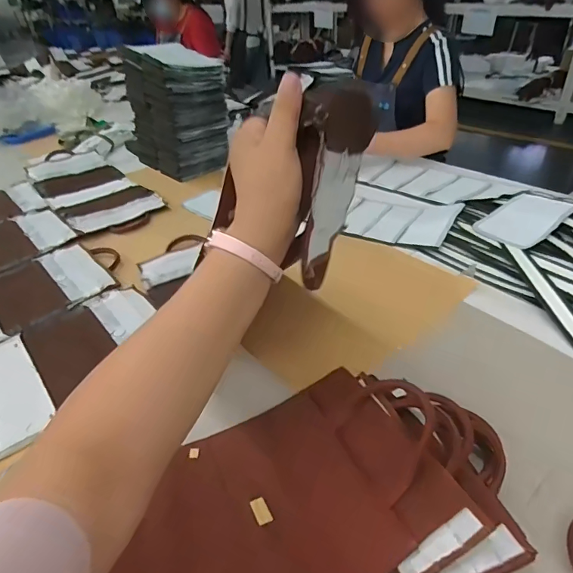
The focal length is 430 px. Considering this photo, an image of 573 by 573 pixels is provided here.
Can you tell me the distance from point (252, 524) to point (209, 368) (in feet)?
0.732

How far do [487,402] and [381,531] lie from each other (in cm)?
27.0

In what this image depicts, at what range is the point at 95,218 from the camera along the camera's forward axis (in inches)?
42.83

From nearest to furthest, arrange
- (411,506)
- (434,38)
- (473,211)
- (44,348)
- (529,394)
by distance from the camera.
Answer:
(411,506)
(529,394)
(44,348)
(473,211)
(434,38)

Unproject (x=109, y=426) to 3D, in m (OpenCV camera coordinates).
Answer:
(-0.120, 0.095, 0.289)

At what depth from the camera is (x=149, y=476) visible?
0.307m

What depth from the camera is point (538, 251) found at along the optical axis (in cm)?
79.6

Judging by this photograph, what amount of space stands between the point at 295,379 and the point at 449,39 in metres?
1.087

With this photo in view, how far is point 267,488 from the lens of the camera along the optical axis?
1.570 ft

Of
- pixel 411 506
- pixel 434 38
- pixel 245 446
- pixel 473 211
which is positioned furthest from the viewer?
pixel 434 38

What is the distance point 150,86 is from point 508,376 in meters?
1.158

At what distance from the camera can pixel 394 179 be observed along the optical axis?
1.179 meters

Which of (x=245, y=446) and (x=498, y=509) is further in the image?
(x=245, y=446)

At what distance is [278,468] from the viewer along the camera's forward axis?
1.623 ft

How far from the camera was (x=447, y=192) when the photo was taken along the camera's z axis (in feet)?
3.604

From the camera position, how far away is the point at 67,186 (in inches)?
51.32

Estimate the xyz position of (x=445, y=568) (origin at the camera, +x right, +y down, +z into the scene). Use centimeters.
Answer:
(15.0, 26.5, 40.0)

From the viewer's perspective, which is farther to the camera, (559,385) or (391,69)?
(391,69)

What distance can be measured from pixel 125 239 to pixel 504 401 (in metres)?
0.840

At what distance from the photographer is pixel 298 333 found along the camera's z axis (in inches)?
29.71

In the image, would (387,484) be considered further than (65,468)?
Yes

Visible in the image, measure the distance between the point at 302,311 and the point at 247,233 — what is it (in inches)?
17.61

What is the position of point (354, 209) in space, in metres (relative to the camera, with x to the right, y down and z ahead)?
(0.167, -0.187, 1.036)
